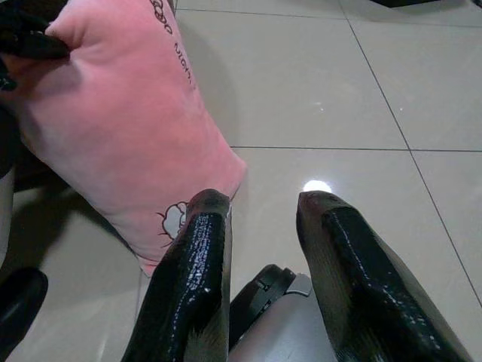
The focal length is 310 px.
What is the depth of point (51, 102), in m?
0.303
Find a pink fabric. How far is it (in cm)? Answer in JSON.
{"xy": [114, 116], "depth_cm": 33.2}
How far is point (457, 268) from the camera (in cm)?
53.4
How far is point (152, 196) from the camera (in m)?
0.404
